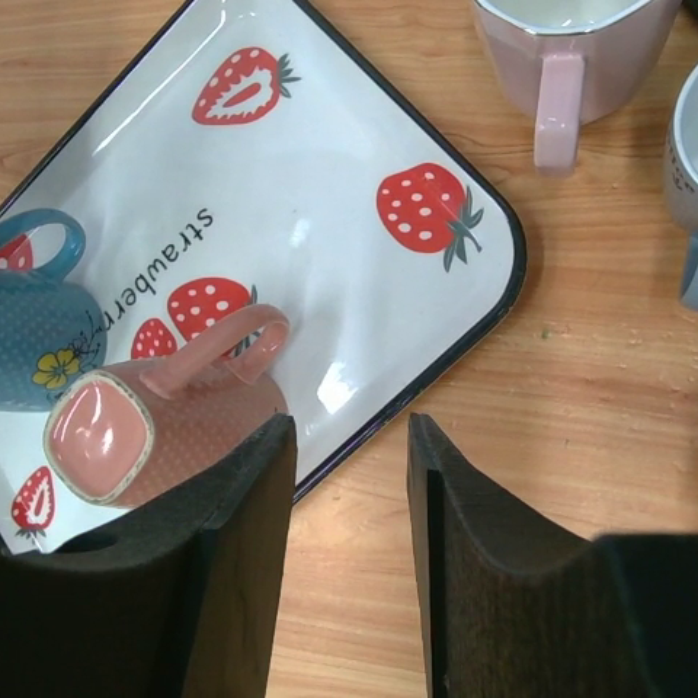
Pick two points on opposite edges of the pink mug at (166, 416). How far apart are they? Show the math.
Physical size ≈ 10.8 cm
Endpoints: (51, 465), (267, 374)
Size in the image = √((267 - 51)² + (465 - 374)²) = 234 px
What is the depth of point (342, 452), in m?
0.32
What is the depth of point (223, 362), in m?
0.30
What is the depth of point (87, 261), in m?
0.39
